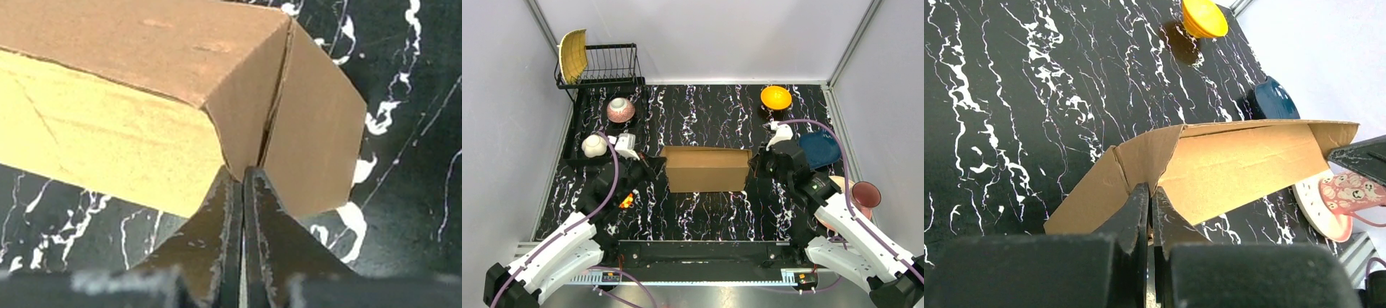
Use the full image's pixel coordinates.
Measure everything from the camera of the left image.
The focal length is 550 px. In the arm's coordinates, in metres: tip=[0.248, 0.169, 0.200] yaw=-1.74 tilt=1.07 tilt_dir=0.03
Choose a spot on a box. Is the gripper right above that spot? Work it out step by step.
Box: at (32, 80)
Where the gripper would land: (313, 185)
Gap right in the picture ≈ -0.063 m
Gap up in the picture ≈ 0.031 m
Picture right, in the arm's axes = (cos(yaw), sin(yaw)) = (cos(-1.74), sin(-1.74)) = (-0.168, -0.986)
Picture up, in the arm's axes = (-sin(yaw), cos(yaw)) = (0.986, -0.168)
Move = gap right · picture right + gap up · picture up = -0.063 · (-0.168, -0.986) + 0.031 · (0.986, -0.168) = (0.041, 0.057) m
Target = tip + move = (0.248, 0.169) + (0.041, 0.057) = (0.289, 0.226) m
Distance to move = √(0.041² + 0.057²) = 0.070 m
Lined up (within 0.02 m)? 0.070 ≥ 0.02, so no
